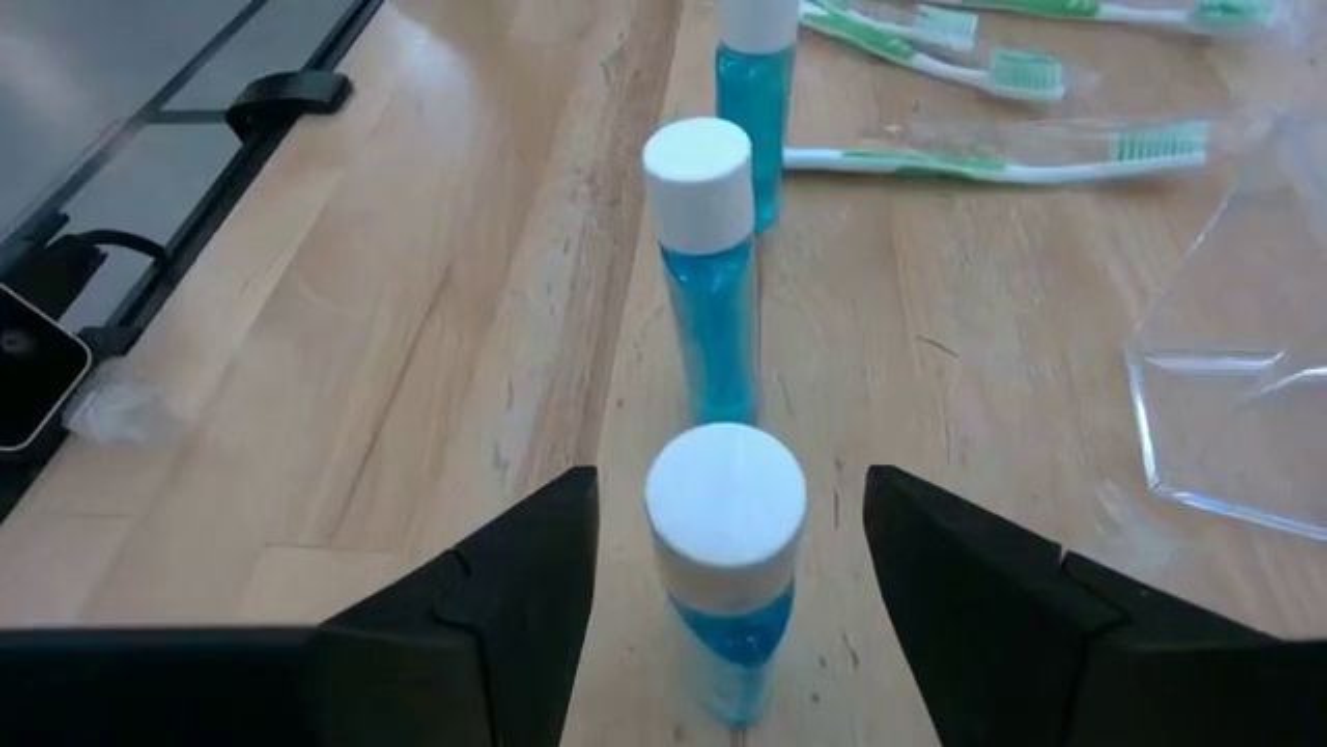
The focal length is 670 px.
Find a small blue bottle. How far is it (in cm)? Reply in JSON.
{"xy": [697, 152], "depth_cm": 13.5}
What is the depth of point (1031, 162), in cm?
25.4
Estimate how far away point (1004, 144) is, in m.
0.262
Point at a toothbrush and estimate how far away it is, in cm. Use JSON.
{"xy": [1164, 148], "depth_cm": 23.6}
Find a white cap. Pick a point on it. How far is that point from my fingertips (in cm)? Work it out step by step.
Where the fingertips would meet: at (733, 489), depth ≈ 10.9 cm
White cap: at (726, 484), depth ≈ 9.0 cm
Forward = object depth - fingertip depth = 9.0 - 10.9 = -1.9 cm
Right of the fingertips ≈ -0.3 cm
Down from the fingertips ≈ -0.4 cm
Straight-line distance = sqrt(forward^2 + right^2 + down^2) = sqrt((-1.9)^2 + (-0.3)^2 + (-0.4)^2) = 2.0 cm
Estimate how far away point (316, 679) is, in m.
0.036
